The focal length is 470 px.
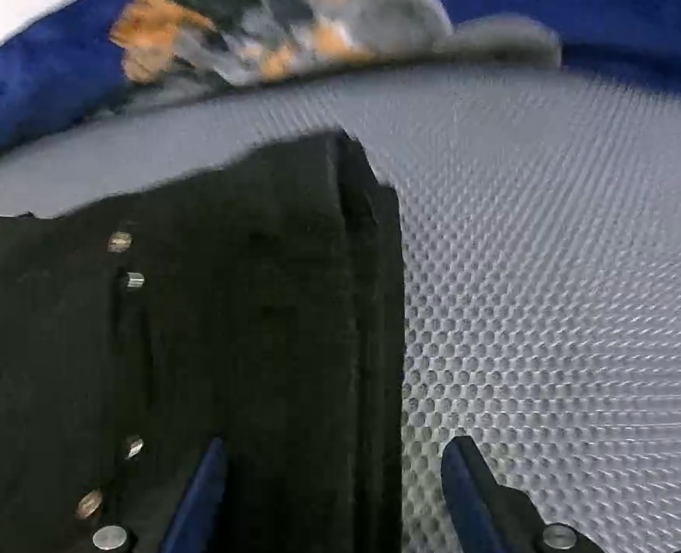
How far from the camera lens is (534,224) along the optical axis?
0.647ft

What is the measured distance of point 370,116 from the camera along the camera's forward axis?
26.5 centimetres

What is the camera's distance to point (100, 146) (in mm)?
331

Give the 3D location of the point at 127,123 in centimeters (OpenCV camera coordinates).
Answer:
(-16.9, -12.7, 34.0)

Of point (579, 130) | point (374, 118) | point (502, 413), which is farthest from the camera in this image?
point (374, 118)

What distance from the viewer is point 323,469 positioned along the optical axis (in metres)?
0.124

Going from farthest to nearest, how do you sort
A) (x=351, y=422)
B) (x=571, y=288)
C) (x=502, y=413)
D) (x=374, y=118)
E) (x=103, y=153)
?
(x=103, y=153)
(x=374, y=118)
(x=571, y=288)
(x=502, y=413)
(x=351, y=422)

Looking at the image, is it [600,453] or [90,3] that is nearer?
[600,453]

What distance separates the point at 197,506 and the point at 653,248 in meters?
0.200

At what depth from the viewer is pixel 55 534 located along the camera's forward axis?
0.132m

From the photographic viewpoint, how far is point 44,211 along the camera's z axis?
0.986ft

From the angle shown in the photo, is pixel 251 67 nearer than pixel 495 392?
No

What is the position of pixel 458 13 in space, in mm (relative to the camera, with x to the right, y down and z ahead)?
(66, -150, 233)

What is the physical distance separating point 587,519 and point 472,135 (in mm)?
191

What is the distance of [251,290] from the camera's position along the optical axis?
0.517 feet

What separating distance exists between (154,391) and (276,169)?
3.51 inches

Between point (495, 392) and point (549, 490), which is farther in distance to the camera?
point (495, 392)

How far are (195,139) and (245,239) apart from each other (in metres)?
0.165

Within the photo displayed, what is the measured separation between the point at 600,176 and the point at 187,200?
7.48 inches

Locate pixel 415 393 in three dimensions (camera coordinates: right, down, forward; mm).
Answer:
(27, 42, 166)

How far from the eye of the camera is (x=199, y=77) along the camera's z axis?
1.011ft

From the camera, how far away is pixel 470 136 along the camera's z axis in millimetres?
238

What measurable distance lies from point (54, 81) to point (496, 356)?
0.376 m
